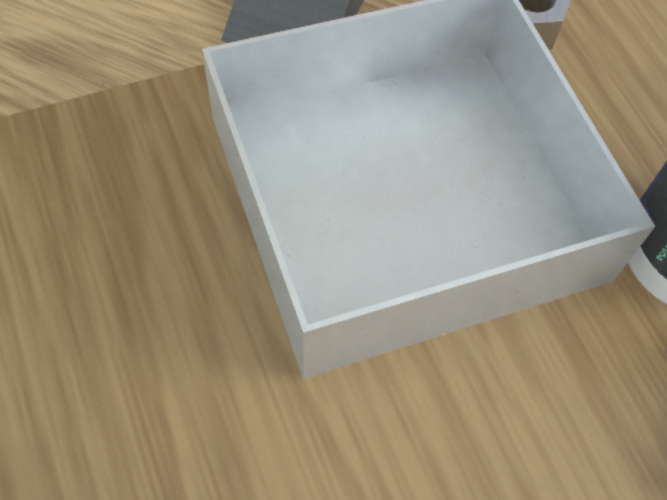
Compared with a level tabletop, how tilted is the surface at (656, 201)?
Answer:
Around 90°
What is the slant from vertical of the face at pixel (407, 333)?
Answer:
Around 0°
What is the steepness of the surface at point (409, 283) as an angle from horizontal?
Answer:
Around 0°
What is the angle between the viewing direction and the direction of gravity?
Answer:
Around 30°
